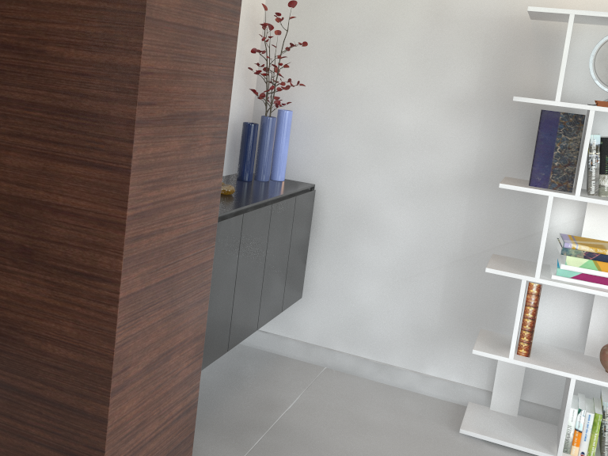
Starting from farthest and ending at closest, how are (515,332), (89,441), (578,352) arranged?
(578,352) > (515,332) > (89,441)

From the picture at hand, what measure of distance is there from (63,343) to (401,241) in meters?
1.82

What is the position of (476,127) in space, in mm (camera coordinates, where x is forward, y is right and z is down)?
(3176, 784, -457)

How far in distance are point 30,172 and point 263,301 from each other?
1350 millimetres

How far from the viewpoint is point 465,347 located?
11.0 ft

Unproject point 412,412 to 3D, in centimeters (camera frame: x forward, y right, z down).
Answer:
(326, 49, 83)

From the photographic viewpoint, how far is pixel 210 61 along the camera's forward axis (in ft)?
6.94

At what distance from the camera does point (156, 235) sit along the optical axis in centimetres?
203

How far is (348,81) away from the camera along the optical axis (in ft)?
11.0

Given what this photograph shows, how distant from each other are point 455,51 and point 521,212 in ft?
2.58

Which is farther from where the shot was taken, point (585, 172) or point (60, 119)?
point (585, 172)

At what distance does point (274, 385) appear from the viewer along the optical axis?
11.0 feet

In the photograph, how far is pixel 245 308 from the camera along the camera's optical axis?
2892 millimetres

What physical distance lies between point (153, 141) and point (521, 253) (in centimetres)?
194

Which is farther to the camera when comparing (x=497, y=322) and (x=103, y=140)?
(x=497, y=322)

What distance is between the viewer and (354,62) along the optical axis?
3.32m

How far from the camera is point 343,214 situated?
11.4 feet

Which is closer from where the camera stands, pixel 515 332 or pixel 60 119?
pixel 60 119

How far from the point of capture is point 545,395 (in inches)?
129

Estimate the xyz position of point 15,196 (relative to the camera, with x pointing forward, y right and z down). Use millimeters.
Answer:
(1983, -826, -89)

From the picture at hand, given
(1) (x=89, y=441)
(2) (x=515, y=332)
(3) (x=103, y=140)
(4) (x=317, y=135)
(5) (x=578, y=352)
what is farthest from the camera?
(4) (x=317, y=135)

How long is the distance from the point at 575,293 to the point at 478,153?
2.43 feet

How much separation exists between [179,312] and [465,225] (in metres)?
1.55
